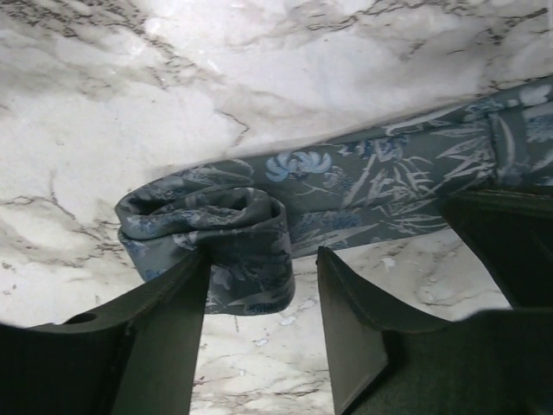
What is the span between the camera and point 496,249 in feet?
0.43

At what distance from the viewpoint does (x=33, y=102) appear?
0.520ft

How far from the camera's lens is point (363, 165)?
156 mm

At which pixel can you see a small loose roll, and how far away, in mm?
[216, 229], 139 mm

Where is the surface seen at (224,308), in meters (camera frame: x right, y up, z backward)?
(-0.025, -0.043, -0.152)

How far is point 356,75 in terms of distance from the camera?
0.502 ft

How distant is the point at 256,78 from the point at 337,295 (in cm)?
10.5

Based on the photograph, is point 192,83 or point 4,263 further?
point 4,263

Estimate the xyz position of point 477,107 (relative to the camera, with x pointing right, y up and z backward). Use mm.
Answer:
(88, 46, -149)

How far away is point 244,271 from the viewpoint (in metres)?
0.14

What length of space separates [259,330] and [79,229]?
121 millimetres

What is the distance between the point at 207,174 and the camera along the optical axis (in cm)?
16.0

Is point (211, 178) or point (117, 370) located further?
point (211, 178)

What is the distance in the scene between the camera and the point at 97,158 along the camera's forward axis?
16.9 centimetres

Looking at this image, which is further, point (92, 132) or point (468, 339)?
point (92, 132)

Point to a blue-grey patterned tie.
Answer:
(363, 177)

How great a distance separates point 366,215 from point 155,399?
0.12m

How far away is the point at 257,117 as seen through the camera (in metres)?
0.16

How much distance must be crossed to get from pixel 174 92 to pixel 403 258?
0.15 meters
